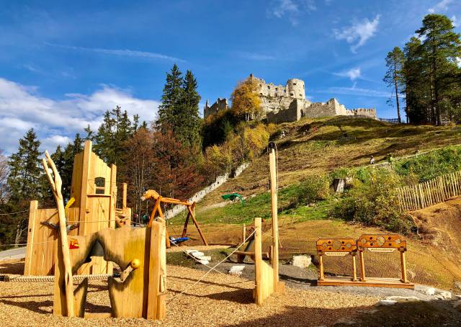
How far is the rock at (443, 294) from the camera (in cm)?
778.9
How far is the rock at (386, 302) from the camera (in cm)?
591.2
